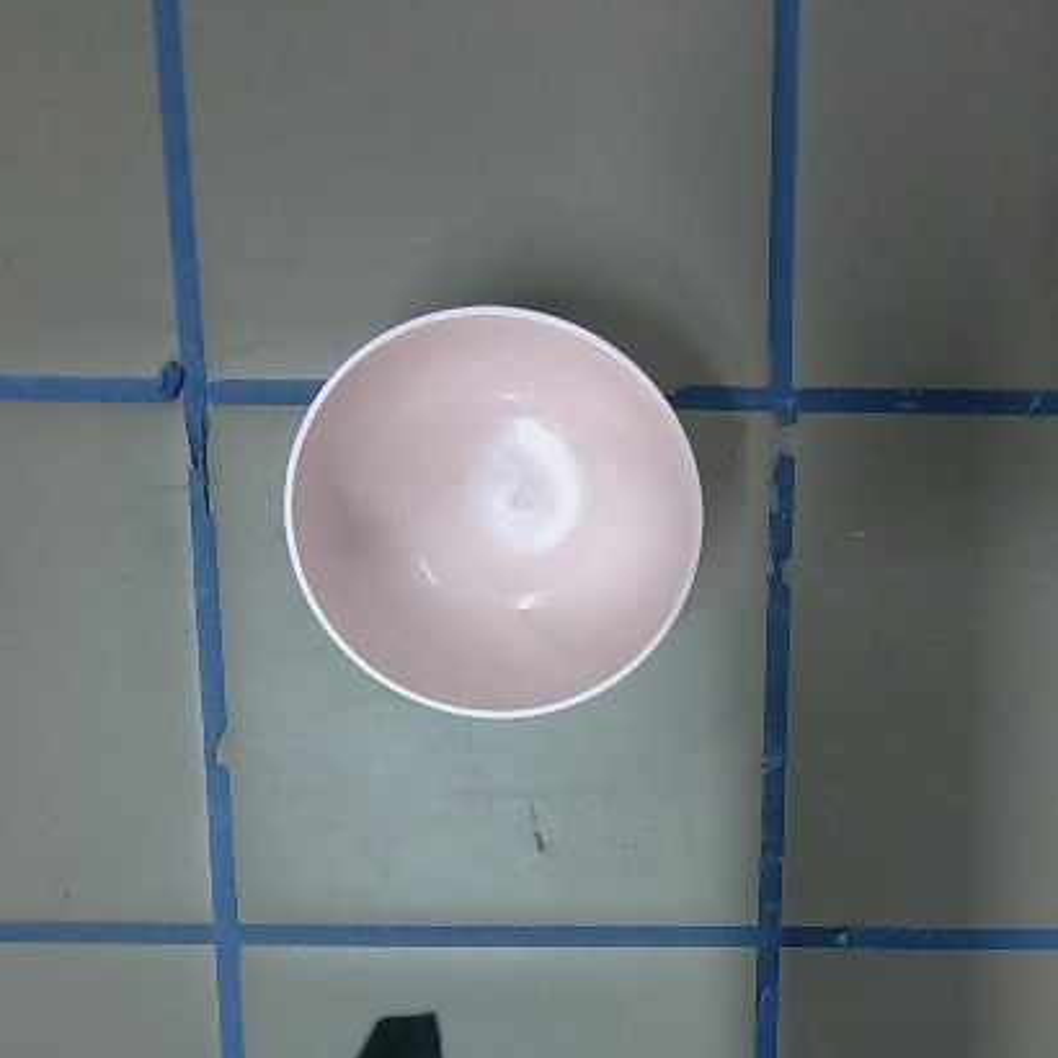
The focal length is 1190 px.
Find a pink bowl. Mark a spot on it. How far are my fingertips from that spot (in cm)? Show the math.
Where the fingertips would meet: at (798, 1041), depth ~ 16.0 cm
Pink bowl: at (496, 517), depth ~ 48.4 cm
Forward = object depth - fingertip depth = 48.4 - 16.0 = 32.4 cm
Right of the fingertips ~ -9.9 cm
Down from the fingertips ~ -9.5 cm
Distance = sqrt(forward**2 + right**2 + down**2) = sqrt(32.4**2 + (-9.9)**2 + (-9.5)**2) = 35.2 cm
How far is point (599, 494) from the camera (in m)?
0.483
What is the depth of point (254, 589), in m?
0.497
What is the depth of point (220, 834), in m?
0.517
